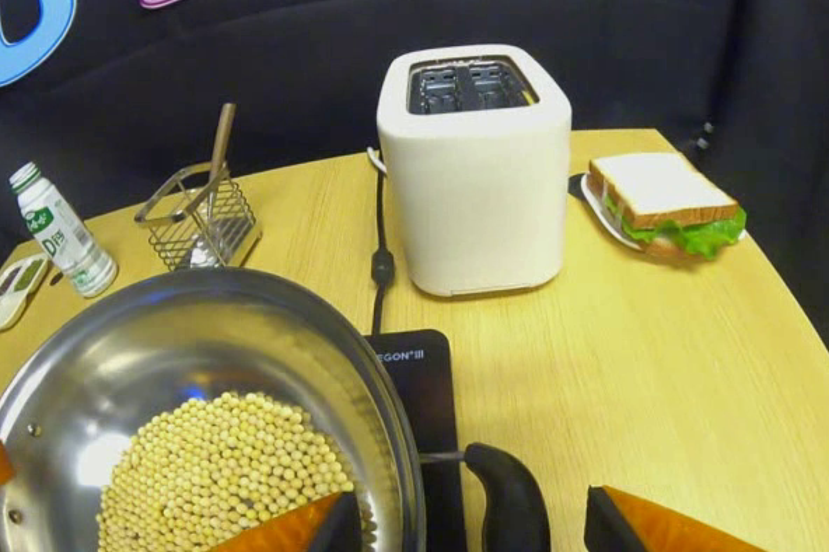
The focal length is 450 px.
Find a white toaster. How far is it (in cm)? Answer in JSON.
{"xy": [481, 145], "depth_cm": 24.6}
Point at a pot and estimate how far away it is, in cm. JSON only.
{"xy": [200, 334], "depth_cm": 23.2}
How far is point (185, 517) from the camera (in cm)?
18.5
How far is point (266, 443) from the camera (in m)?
0.22
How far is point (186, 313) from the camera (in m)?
0.23
